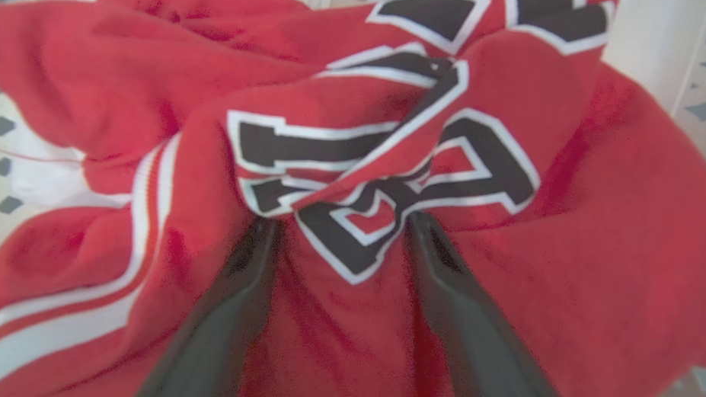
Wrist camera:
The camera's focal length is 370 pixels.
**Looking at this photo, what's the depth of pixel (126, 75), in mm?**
92 millimeters.

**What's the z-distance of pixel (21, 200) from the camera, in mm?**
120 millimeters.

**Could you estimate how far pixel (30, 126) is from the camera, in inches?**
3.8 inches.

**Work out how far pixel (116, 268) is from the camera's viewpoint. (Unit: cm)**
10.3 centimeters.

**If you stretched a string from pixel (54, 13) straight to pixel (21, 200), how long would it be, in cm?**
6.5 centimeters.

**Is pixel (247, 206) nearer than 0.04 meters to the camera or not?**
Nope.

